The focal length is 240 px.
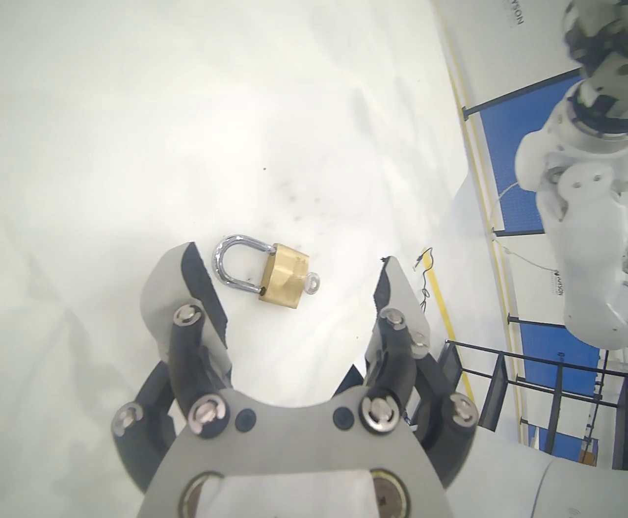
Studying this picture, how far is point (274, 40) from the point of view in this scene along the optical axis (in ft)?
0.622

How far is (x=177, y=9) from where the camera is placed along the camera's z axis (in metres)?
0.141

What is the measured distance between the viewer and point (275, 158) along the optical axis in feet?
0.624

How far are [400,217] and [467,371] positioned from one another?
250.3cm

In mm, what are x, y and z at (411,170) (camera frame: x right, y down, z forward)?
(160, -133, 349)

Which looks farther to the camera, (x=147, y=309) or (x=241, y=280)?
(x=241, y=280)

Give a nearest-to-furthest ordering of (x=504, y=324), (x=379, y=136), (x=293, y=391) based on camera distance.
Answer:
1. (x=293, y=391)
2. (x=379, y=136)
3. (x=504, y=324)

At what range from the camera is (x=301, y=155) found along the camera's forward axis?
0.207 meters

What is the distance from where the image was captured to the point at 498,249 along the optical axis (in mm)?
2809

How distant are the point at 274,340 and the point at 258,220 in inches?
3.86

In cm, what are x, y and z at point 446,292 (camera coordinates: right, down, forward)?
(120.6, 28.4, 197.2)

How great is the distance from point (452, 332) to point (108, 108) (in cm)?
249.4

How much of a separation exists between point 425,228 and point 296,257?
289 millimetres

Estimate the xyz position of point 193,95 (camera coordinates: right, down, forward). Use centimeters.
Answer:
(-7.4, -10.8, 15.0)

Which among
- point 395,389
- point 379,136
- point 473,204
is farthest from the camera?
point 473,204

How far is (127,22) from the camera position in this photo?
12.5 centimetres

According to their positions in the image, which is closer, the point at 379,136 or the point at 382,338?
the point at 382,338

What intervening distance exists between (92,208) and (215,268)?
74 millimetres

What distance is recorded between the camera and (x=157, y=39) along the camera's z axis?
0.136 metres

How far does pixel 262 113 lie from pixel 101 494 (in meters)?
0.274

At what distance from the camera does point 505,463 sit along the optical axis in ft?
0.980

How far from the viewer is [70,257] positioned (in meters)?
0.114
